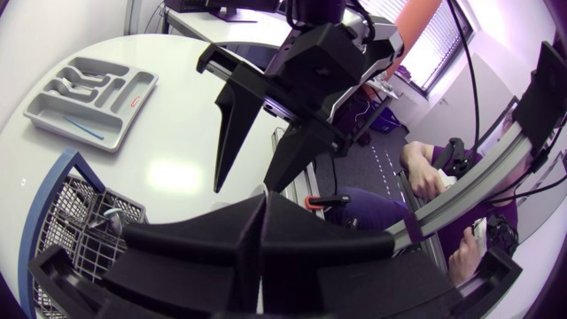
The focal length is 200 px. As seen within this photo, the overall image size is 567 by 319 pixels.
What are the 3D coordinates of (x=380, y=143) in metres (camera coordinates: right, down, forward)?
(1.402, -0.019, 2.420)

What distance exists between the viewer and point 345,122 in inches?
72.99

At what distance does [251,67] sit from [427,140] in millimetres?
3615

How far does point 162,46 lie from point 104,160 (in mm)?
559

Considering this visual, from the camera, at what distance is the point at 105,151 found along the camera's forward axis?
31.5cm

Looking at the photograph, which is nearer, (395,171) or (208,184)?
(208,184)

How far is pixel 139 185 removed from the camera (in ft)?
1.028

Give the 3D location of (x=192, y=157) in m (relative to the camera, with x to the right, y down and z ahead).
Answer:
(-0.178, 0.028, 0.408)

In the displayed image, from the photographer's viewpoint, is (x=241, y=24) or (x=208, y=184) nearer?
(x=208, y=184)

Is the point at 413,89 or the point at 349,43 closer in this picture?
the point at 349,43

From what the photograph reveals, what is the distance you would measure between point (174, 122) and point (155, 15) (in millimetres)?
1165

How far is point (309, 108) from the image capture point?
0.166 m

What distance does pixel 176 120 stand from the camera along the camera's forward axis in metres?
0.451

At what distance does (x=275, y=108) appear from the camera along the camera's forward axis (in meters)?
0.170

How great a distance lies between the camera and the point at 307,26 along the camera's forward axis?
0.163 meters

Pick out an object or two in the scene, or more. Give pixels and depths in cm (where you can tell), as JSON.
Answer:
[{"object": "basket", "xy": [80, 231]}, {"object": "metal spoon", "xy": [116, 217], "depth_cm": 15.5}]

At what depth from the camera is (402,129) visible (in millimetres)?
3264

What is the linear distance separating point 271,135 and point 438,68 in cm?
361.9
